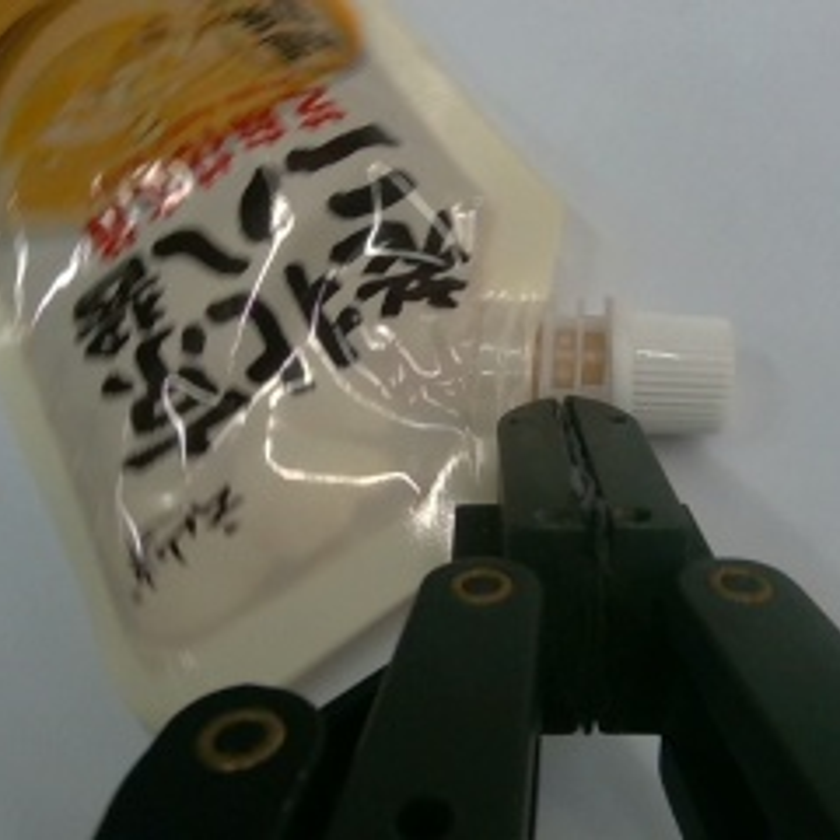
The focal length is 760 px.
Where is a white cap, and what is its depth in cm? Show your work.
Location: (663, 379)
Edges: (628, 411), (644, 314)
Apparent size = √((644 - 628)² + (411 - 314)²) = 98 px
True size ≈ 1.3 cm
Depth = focal length × true size / apparent size = 760 × 1.3 / 98 = 10.1 cm
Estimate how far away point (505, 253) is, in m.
0.11
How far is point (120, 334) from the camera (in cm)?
11.0
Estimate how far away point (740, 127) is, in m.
0.14
